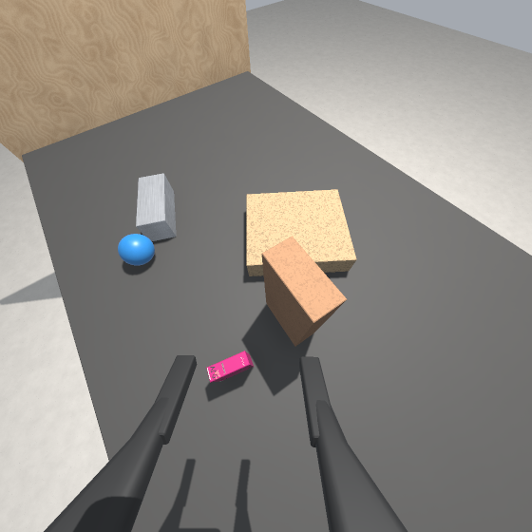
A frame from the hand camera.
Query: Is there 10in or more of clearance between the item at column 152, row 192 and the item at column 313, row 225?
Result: Nope
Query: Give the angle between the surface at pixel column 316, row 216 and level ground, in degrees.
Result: 0°
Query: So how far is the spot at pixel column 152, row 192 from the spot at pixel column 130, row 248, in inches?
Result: 5in
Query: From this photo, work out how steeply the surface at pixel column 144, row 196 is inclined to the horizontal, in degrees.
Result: 0°
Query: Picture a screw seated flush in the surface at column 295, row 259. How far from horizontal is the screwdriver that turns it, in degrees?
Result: 90°
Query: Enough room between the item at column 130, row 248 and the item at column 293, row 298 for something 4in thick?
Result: Yep
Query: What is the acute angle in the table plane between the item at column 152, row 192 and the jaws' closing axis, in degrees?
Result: 76°
